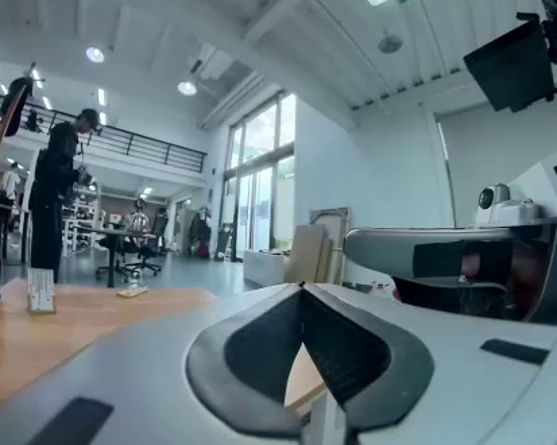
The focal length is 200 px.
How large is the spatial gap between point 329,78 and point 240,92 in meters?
3.404

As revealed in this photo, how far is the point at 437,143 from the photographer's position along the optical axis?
188.0cm

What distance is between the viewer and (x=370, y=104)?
2419mm

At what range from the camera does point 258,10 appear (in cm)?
115.7

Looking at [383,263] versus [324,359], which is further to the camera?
[383,263]

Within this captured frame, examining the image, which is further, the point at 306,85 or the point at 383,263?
the point at 306,85

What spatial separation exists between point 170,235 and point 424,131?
6.718 meters

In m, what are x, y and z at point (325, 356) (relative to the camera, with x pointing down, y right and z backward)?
(0.065, 0.021, -0.091)

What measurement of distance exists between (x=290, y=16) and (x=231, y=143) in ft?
16.163

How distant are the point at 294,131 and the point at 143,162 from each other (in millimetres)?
4498

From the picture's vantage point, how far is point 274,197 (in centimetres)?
425.7

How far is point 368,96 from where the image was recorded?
89.29 inches

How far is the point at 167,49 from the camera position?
3.416 meters

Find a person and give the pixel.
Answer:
[49,198]

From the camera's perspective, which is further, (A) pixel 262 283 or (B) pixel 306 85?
(A) pixel 262 283

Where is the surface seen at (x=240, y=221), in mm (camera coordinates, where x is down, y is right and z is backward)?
(-6, -940, -5113)

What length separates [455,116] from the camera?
1799 millimetres

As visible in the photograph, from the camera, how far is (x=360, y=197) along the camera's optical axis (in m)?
2.601
